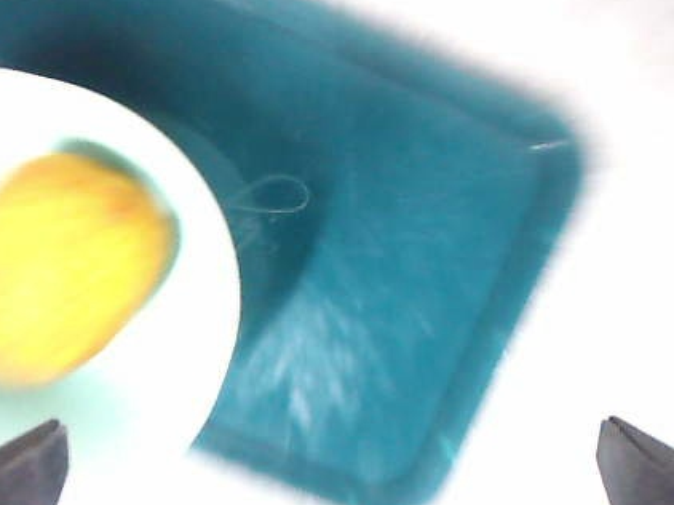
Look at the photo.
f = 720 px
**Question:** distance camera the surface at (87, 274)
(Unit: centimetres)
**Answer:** About 19.9 cm.

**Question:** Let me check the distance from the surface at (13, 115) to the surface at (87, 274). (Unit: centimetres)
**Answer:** About 4.6 cm.

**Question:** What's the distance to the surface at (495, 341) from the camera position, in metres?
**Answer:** About 0.255 m.

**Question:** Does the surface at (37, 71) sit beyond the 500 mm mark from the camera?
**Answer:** No.

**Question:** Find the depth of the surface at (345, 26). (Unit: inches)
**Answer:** About 9.2 in.

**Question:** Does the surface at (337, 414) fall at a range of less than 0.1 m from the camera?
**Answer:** No.

